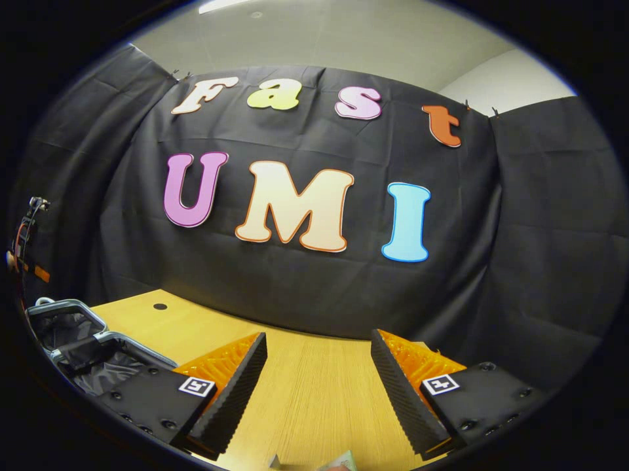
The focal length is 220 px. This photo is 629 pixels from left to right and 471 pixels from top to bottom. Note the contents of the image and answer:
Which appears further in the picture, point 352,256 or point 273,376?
point 352,256

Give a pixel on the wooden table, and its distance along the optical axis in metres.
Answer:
(308, 386), 0.381 metres

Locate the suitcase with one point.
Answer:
(81, 350)

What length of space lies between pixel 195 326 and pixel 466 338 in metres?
1.094

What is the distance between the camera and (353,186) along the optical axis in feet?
2.207

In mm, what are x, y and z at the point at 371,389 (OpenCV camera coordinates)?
(140, 442, 376)

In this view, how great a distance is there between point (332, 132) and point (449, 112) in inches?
26.08

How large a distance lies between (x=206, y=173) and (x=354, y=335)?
33.34 inches

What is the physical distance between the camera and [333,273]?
0.651 m

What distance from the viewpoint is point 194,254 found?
65.3 cm

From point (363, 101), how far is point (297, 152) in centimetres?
42.8

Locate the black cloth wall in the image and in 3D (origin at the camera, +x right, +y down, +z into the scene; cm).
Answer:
(320,288), at (1.9, 19.5, 65.2)

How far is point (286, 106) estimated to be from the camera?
2.317 ft

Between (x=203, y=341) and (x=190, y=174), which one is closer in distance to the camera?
(x=203, y=341)

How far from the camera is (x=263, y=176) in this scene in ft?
2.173

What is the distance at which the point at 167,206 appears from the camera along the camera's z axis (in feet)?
2.160

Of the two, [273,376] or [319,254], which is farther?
[319,254]

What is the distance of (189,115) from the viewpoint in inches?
27.26

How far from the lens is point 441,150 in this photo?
27.18 inches

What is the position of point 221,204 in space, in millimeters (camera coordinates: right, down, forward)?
(-318, -121, 656)
